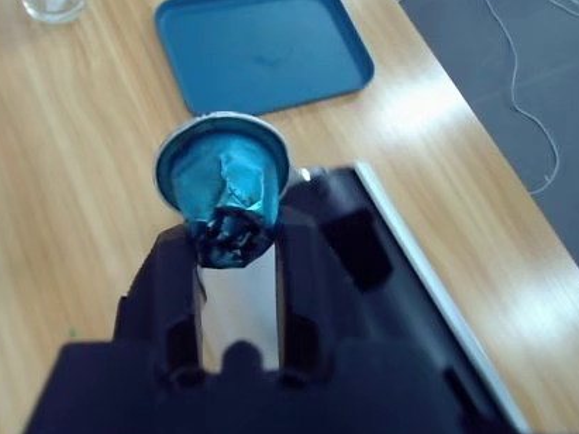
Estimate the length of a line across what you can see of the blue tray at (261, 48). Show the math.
Physical size ~ 23.5 cm
Edges: (171, 61), (358, 35)
Size in pixels = sqrt((358 - 171)**2 + (61 - 35)**2) = 189 px
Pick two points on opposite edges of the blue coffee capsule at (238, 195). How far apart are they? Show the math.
Physical size ~ 4.3 cm
Edges: (196, 119), (267, 247)
Size in pixels = sqrt((267 - 196)**2 + (247 - 119)**2) = 146 px
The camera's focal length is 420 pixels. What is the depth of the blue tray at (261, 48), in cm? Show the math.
Depth = focal length * physical size / size in pixels = 420 * 23.5 / 189 = 52.2 cm
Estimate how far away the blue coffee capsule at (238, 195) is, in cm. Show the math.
Depth = focal length * physical size / size in pixels = 420 * 4.3 / 146 = 12.4 cm
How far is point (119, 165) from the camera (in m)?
0.421
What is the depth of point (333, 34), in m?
0.522
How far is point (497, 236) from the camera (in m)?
0.470
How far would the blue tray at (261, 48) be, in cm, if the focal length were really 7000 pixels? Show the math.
Depth = focal length * physical size / size in pixels = 7000 * 23.5 / 189 = 870.4 cm
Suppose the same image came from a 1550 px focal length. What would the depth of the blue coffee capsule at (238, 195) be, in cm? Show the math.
Depth = focal length * physical size / size in pixels = 1550 * 4.3 / 146 = 45.7 cm
